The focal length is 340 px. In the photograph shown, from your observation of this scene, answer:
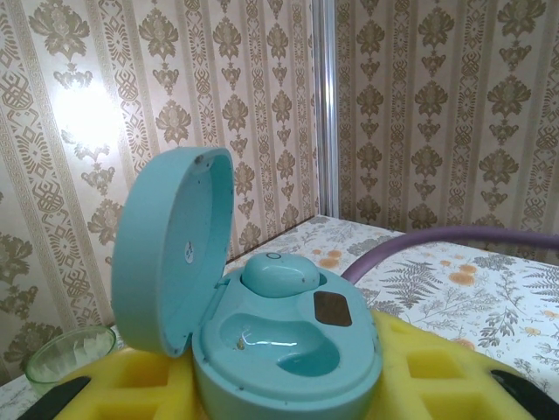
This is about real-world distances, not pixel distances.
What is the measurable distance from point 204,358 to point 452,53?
0.775 m

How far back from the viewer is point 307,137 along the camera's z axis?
0.870m

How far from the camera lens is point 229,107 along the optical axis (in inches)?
26.29

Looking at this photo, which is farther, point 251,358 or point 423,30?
point 423,30

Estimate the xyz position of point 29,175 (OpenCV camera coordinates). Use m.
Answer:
(-0.331, -0.046, 0.440)

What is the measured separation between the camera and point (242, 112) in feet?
2.281

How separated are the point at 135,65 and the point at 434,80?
57.3 cm

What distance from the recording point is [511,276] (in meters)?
0.588

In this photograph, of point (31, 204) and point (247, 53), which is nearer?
point (31, 204)

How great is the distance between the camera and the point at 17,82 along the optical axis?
1.363ft

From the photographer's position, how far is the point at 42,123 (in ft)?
1.451

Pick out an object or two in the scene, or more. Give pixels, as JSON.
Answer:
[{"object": "lid", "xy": [170, 254]}]

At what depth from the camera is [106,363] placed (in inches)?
2.61

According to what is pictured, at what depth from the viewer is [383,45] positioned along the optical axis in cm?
74.7

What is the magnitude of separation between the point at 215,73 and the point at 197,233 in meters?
0.608

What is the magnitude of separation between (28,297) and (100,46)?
1.188 ft

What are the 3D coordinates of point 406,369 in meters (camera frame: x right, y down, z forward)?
(0.023, 0.030, 0.063)

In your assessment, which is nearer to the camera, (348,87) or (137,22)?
(137,22)
